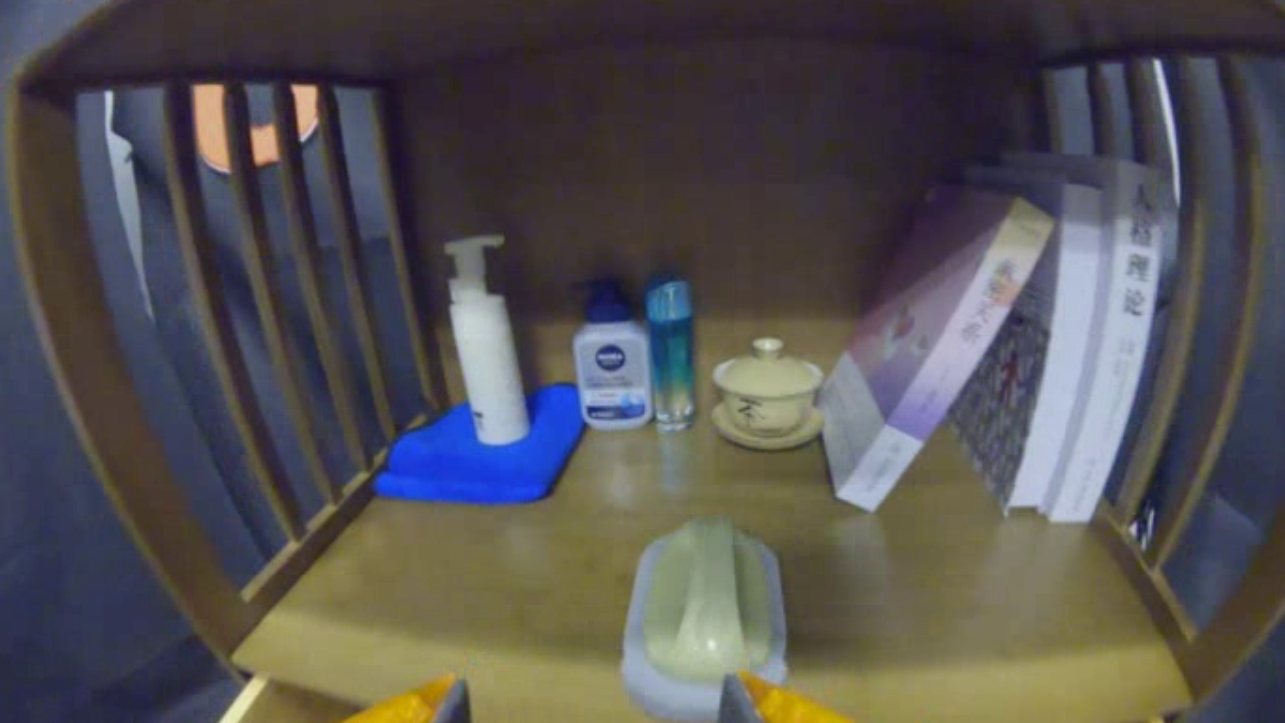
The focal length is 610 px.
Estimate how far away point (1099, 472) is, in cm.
28.8
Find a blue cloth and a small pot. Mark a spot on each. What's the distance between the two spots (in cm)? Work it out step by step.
Blue cloth: pixel (438, 470), depth ~ 43.1 cm
Small pot: pixel (763, 380), depth ~ 42.2 cm
Offset in the image plane ~ 24.7 cm
Depth offset = 43.1 - 42.2 = 0.9 cm
Total distance = sqrt(offset in the image plane**2 + depth offset**2) = sqrt(24.7**2 + 0.9**2) = 24.7 cm
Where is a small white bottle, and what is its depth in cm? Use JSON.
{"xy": [613, 338], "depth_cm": 45.9}
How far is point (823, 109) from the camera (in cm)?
35.4
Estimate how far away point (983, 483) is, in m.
0.37
